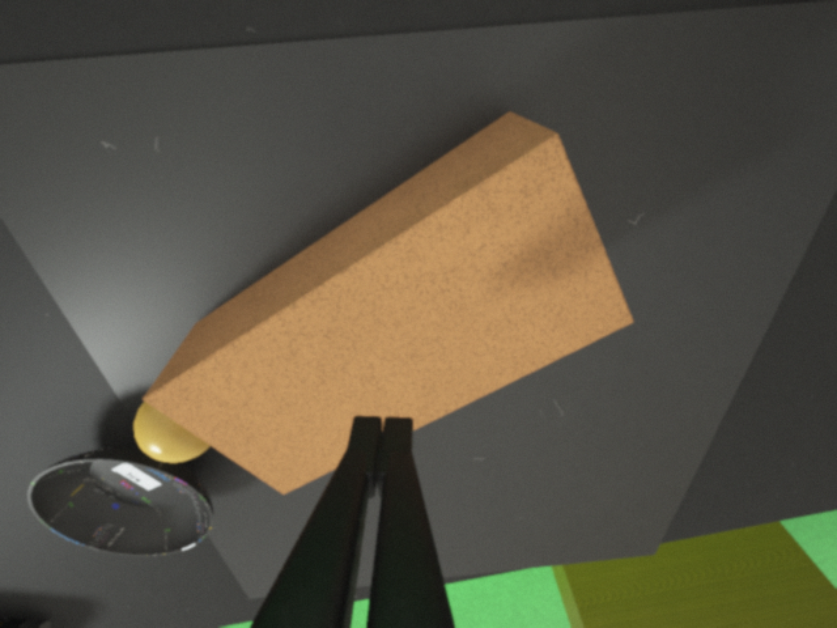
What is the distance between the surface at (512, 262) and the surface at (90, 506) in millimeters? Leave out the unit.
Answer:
322
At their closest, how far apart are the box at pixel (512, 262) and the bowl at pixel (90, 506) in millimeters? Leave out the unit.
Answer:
69
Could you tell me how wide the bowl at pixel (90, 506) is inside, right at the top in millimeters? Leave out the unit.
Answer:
100
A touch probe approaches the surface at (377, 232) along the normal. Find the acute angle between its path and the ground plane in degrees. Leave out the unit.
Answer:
0
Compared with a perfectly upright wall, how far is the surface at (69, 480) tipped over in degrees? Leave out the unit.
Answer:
46
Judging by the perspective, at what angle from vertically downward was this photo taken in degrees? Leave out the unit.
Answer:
33
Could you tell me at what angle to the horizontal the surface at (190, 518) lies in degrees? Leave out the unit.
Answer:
46
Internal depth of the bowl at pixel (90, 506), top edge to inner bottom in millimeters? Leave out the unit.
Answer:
23
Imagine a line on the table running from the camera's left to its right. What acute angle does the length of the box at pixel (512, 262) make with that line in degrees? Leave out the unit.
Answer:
32
